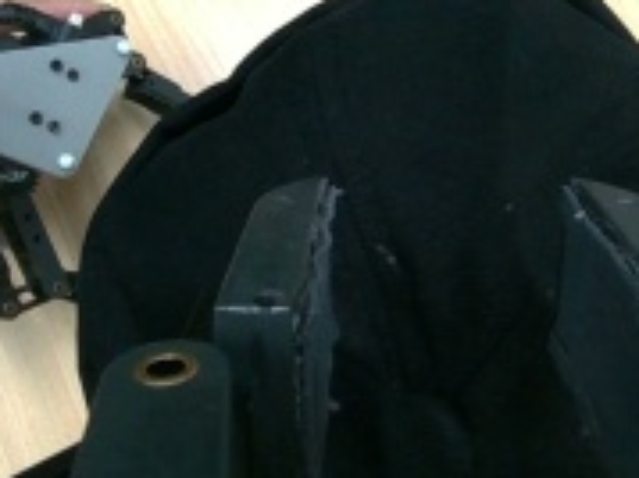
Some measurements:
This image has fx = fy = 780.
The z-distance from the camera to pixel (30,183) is 33 centimeters.
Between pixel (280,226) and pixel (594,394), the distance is 4 centimeters.
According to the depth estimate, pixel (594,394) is 9 centimeters from the camera.
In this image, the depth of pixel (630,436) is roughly 8 centimeters.
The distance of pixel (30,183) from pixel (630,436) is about 30 centimeters.
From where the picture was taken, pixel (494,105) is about 15 centimeters away.
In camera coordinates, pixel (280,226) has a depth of 9 centimeters.
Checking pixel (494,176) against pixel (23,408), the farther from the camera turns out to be pixel (23,408).
